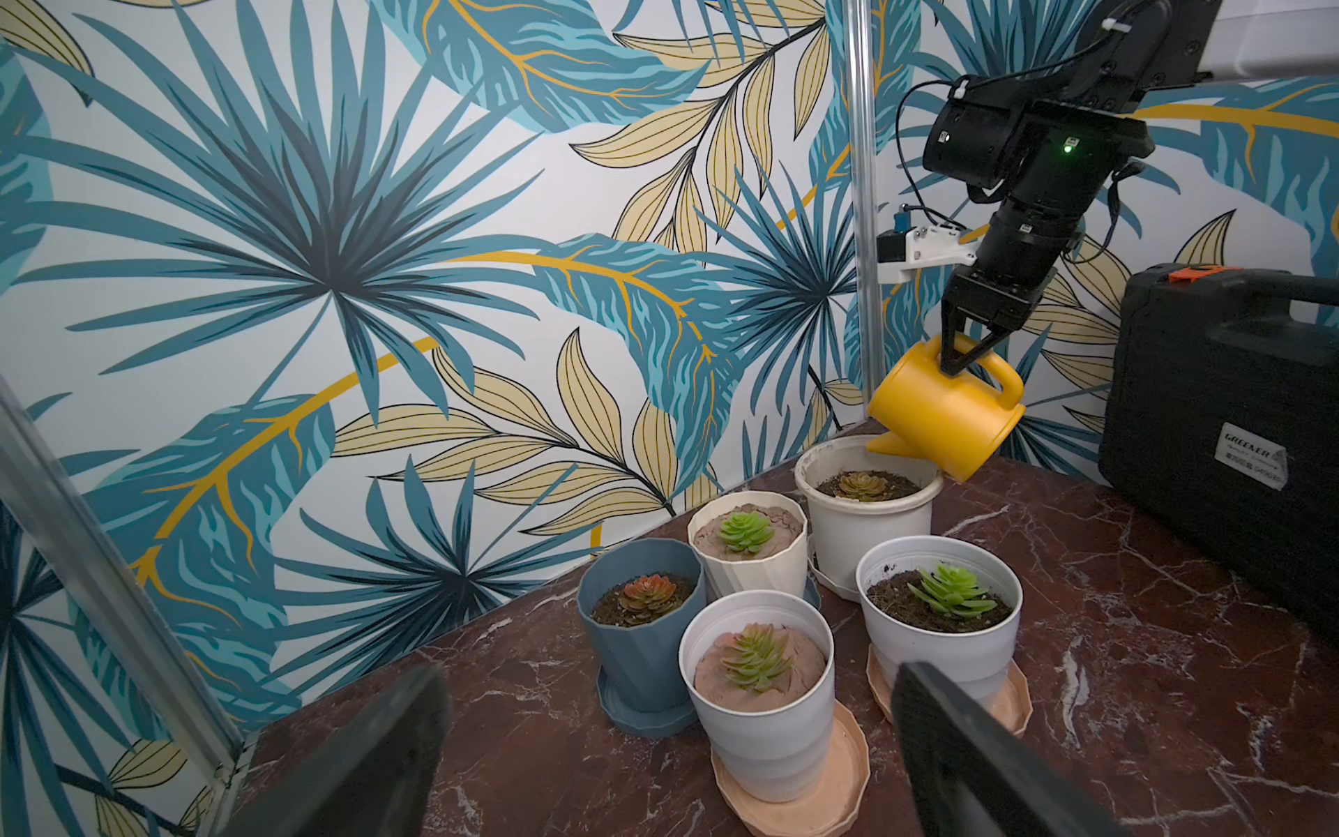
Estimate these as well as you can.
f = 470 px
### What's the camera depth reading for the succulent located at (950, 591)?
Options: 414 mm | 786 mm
414 mm

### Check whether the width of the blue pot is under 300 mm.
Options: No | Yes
Yes

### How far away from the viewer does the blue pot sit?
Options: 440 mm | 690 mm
440 mm

